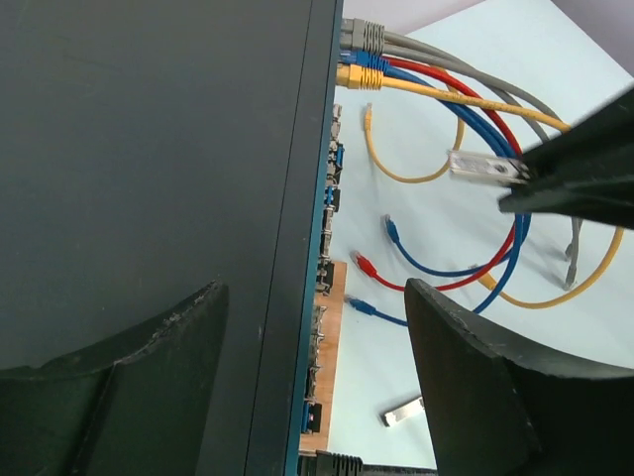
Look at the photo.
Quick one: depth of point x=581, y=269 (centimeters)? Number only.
51.2
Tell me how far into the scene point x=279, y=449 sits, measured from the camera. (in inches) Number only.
6.1
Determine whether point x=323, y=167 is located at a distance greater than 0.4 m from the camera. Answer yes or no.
No.
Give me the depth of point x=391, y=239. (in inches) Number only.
20.0
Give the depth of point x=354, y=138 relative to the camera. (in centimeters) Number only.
56.5
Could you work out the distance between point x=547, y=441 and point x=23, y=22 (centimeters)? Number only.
31.4
